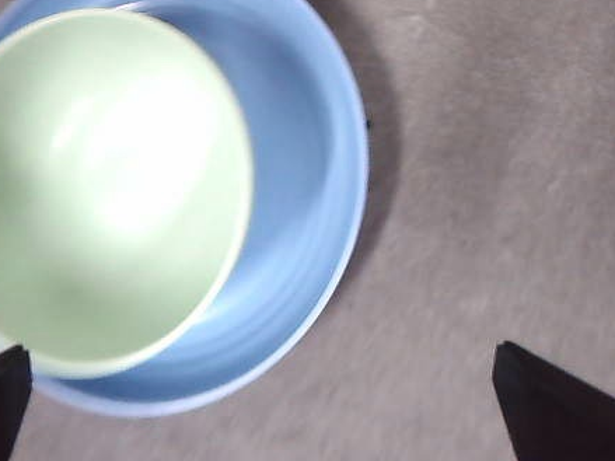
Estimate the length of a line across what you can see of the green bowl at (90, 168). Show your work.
Physical span: about 13.9 cm
Edges: (88, 10), (88, 376)
Span in pixels = 376 - 10 = 366 px
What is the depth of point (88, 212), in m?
0.285
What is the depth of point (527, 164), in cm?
26.5
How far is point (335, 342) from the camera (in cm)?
27.7
